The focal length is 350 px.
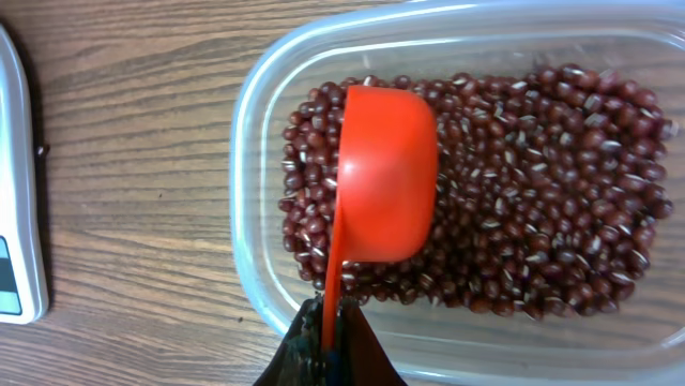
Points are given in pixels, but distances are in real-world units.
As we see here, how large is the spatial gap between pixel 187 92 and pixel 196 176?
0.050 m

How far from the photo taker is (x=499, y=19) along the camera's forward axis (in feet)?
0.534

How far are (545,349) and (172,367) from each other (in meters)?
0.217

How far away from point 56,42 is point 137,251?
147 mm

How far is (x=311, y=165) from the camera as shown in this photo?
0.468 ft

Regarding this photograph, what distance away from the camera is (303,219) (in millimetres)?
144

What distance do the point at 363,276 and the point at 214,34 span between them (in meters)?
0.161

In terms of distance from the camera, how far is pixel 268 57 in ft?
0.376

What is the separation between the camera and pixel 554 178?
134 millimetres

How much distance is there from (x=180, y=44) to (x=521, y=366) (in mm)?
257

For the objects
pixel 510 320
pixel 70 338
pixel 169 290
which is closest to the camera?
pixel 510 320

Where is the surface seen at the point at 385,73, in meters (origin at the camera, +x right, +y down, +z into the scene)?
(0.023, -0.059, 0.175)

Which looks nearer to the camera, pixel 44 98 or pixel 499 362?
pixel 499 362

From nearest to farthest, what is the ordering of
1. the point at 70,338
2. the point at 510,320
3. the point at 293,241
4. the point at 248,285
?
the point at 248,285, the point at 293,241, the point at 510,320, the point at 70,338

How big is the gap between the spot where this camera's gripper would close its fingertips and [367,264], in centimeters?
5.0

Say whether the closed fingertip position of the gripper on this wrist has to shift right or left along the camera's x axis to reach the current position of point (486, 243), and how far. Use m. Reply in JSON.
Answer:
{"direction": "right", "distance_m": 0.058}

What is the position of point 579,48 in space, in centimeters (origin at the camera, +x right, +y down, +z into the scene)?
(11.1, -6.6, 15.9)

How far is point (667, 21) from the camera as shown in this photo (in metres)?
0.152

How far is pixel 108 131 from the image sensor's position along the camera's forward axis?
8.69 inches

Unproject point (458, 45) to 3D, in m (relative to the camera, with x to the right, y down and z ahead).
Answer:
(0.058, -0.071, 0.168)

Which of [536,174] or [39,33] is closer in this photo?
[536,174]

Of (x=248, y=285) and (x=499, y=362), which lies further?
(x=499, y=362)

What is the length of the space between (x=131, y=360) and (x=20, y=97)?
18.3 centimetres

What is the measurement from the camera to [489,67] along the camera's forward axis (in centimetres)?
16.7

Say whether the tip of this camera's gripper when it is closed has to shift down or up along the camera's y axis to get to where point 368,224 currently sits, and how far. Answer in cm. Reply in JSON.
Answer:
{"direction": "up", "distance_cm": 2.5}

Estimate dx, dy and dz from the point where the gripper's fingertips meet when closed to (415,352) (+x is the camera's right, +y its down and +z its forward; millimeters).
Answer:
(41, 51, 90)

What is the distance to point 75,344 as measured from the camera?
238 millimetres
